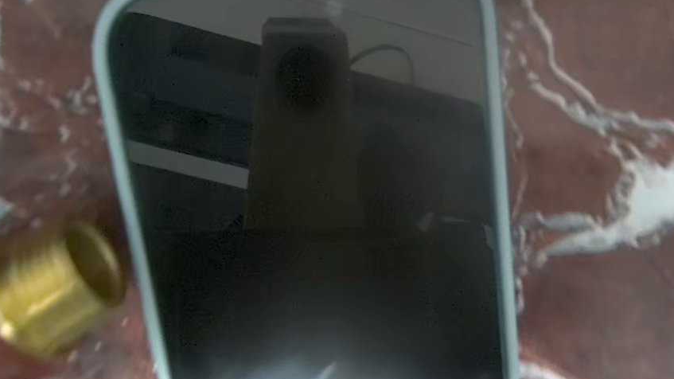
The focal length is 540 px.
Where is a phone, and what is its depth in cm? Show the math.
Location: (301, 82)
Endpoints: (151, 342), (512, 292)
Size in pixels = sqrt((512 - 151)^2 + (342 - 292)^2) = 364 px
Real size: about 7.4 cm
Depth = focal length * real size / size in pixels = 540 * 7.4 / 364 = 11.0 cm
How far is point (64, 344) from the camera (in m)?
0.096
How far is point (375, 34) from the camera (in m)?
0.101
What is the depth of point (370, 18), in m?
0.100
